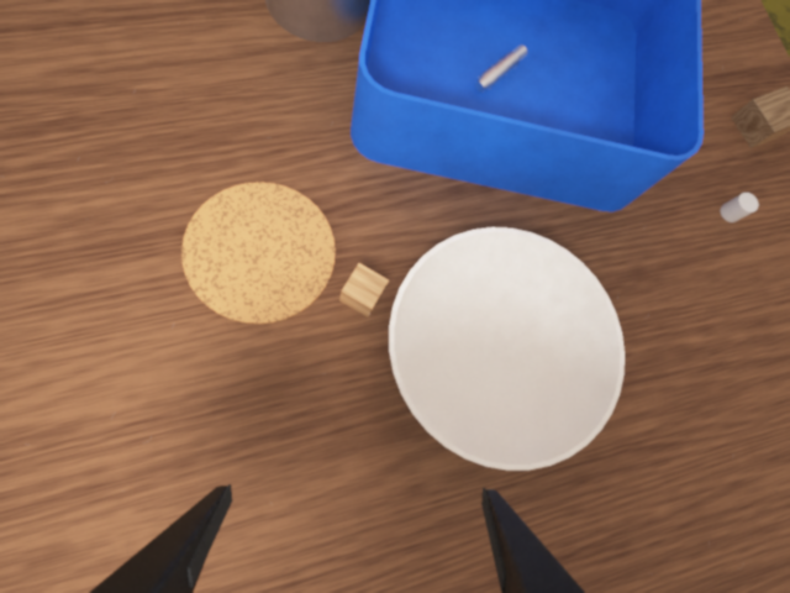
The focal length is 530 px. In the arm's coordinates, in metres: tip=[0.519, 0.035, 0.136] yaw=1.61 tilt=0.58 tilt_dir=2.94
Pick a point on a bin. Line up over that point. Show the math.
Bin: pixel (557, 84)
Spot straight below the gripper: (330, 466)
Offset right in the image ≈ 0.168 m
Offset up in the image ≈ 0.291 m
Image right, in the arm's axes = (cos(yaw), sin(yaw)) = (cos(1.61), sin(1.61)) = (-0.039, 0.999)
Image up, in the arm's axes = (-sin(yaw), cos(yaw)) = (-0.999, -0.039)
Move = offset right × image right + offset up × image up = 0.168 × (-0.039, 0.999) + 0.291 × (-0.999, -0.039) = (-0.297, 0.156) m
New position = tip + move = (0.519, 0.035) + (-0.297, 0.156) = (0.222, 0.191) m
Distance to move = √((-0.297)² + 0.156²) = 0.335 m
Lined up before moving (within 0.02 m)? 0.335 ≥ 0.02, so no
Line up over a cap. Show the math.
Cap: pixel (740, 206)
Spot straight below the gripper: (330, 466)
Offset right in the image ≈ 0.298 m
Offset up in the image ≈ 0.187 m
Image right, in the arm's axes = (cos(yaw), sin(yaw)) = (cos(1.61), sin(1.61)) = (-0.039, 0.999)
Image up, in the arm's axes = (-sin(yaw), cos(yaw)) = (-0.999, -0.039)
Move = offset right × image right + offset up × image up = 0.298 × (-0.039, 0.999) + 0.187 × (-0.999, -0.039) = (-0.198, 0.290) m
New position = tip + move = (0.519, 0.035) + (-0.198, 0.290) = (0.321, 0.325) m
Distance to move = √((-0.198)² + 0.290²) = 0.351 m
Lined up before moving (within 0.02 m)? 0.351 ≥ 0.02, so no
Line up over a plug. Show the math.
Plug: pixel (500, 68)
Spot straight below the gripper: (330, 466)
Offset right in the image ≈ 0.115 m
Offset up in the image ≈ 0.289 m
Image right, in the arm's axes = (cos(yaw), sin(yaw)) = (cos(1.61), sin(1.61)) = (-0.039, 0.999)
Image up, in the arm's axes = (-sin(yaw), cos(yaw)) = (-0.999, -0.039)
Move = offset right × image right + offset up × image up = 0.115 × (-0.039, 0.999) + 0.289 × (-0.999, -0.039) = (-0.293, 0.104) m
New position = tip + move = (0.519, 0.035) + (-0.293, 0.104) = (0.226, 0.139) m
Distance to move = √((-0.293)² + 0.104²) = 0.311 m
Lined up before moving (within 0.02 m)? 0.311 ≥ 0.02, so no
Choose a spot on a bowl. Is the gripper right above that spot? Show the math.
Bowl: pixel (506, 349)
Spot straight below the gripper: (330, 466)
Offset right in the image ≈ 0.115 m
Offset up in the image ≈ 0.076 m
Image right, in the arm's axes = (cos(yaw), sin(yaw)) = (cos(1.61), sin(1.61)) = (-0.039, 0.999)
Image up, in the arm's axes = (-sin(yaw), cos(yaw)) = (-0.999, -0.039)
Move = offset right × image right + offset up × image up = 0.115 × (-0.039, 0.999) + 0.076 × (-0.999, -0.039) = (-0.080, 0.112) m
New position = tip + move = (0.519, 0.035) + (-0.080, 0.112) = (0.439, 0.147) m
Distance to move = √((-0.080)² + 0.112²) = 0.138 m
Lined up (within 0.02 m)? 0.138 ≥ 0.02, so no
